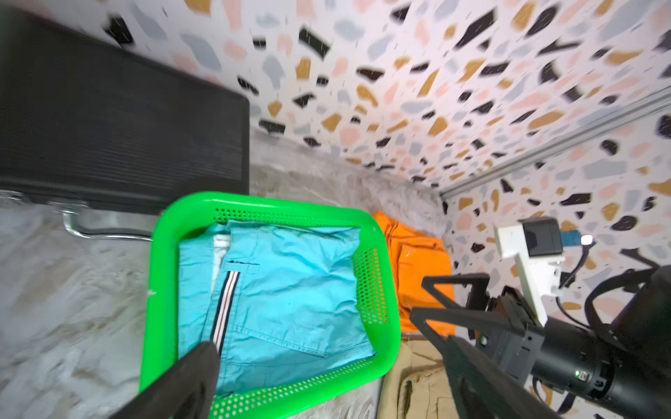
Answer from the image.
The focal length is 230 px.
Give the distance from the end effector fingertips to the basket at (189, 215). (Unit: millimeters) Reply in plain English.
Straight-line range from the fingertips to the basket at (189, 215): 266 mm.
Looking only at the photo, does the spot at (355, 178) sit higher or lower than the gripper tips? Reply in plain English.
The spot at (355, 178) is higher in the photo.
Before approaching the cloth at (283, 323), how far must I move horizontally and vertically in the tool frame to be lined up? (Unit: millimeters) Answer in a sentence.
To line the gripper up with the cloth at (283, 323) in its own frame, it should move 76 mm left and 219 mm down.
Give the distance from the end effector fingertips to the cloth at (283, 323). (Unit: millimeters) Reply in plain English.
Straight-line range from the fingertips to the cloth at (283, 323): 299 mm.
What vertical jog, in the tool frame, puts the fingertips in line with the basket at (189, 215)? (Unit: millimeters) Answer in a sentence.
The gripper's vertical error to the basket at (189, 215), expressed in its own frame, is 46 mm down.
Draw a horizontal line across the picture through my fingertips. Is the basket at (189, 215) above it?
Yes.
